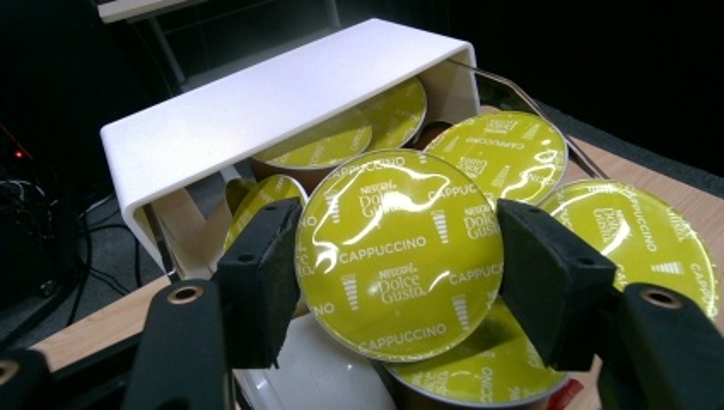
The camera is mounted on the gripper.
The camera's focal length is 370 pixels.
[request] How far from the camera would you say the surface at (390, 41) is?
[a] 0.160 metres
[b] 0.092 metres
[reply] a
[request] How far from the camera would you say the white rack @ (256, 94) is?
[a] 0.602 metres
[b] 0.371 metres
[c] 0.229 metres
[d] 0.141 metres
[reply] d
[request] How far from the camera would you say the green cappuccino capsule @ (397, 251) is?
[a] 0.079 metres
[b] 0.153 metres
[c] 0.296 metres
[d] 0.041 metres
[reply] a
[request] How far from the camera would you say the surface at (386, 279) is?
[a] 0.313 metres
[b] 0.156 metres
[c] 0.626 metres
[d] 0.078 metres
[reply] d
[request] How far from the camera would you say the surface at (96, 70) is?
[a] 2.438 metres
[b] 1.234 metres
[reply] b
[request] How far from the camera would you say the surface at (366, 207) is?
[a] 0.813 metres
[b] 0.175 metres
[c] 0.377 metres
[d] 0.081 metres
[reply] d
